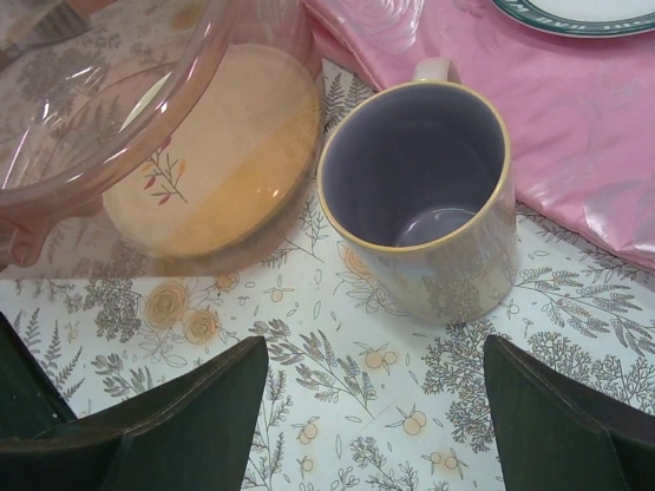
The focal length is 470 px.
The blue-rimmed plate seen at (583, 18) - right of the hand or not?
yes
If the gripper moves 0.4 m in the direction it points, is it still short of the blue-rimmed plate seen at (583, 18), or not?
no
